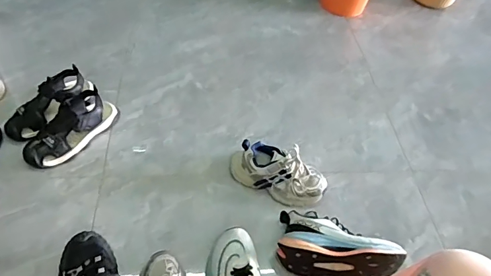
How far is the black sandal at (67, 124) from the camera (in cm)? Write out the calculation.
Opposite edges: (28, 164), (104, 101)
Real size ≈ 25.2 cm
Size in the image = √((104 - 28)² + (164 - 101)²) = 99 px
Focal length ≈ 380 px
Depth = focal length × real size / size in the image = 380 × 25.2 / 99 = 96.7 cm
